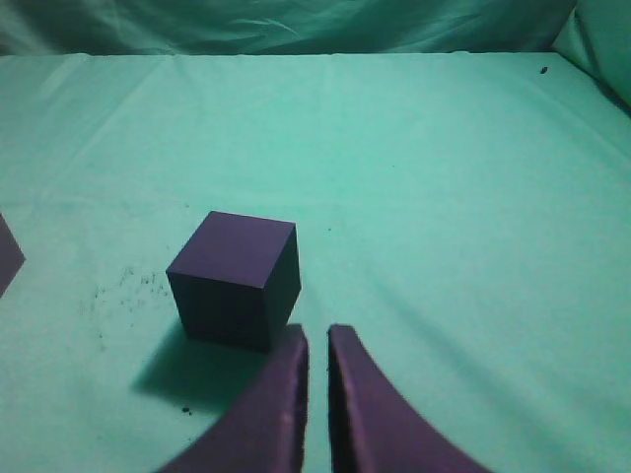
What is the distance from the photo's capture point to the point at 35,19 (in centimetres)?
69.2

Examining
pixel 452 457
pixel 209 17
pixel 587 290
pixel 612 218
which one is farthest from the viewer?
pixel 209 17

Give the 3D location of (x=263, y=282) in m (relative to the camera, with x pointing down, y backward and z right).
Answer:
(0.032, -0.244, -0.027)

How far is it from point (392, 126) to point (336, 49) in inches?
9.56

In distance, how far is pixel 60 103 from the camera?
570 millimetres

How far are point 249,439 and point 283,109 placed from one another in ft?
1.568

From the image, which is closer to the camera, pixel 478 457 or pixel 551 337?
pixel 478 457

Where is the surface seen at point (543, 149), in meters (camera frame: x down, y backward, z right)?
(-0.061, -0.430, 0.200)

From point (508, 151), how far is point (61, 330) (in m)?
0.373

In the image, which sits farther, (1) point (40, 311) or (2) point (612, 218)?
(2) point (612, 218)

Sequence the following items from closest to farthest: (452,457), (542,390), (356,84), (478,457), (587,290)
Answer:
(452,457) → (478,457) → (542,390) → (587,290) → (356,84)

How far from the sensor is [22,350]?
0.284 metres

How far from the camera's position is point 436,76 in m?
0.572

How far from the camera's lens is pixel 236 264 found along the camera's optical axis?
256 mm

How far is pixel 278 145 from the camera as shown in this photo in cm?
46.3

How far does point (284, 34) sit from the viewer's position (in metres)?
0.667

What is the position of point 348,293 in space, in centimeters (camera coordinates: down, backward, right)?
(4.7, -30.7, 2.0)

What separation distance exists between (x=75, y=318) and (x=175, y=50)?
0.502 meters

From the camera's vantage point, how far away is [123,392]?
0.259 metres

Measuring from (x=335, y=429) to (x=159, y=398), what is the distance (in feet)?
0.610

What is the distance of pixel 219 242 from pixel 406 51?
49.0 cm

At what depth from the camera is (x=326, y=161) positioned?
0.436 m

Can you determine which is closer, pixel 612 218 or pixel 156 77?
pixel 612 218
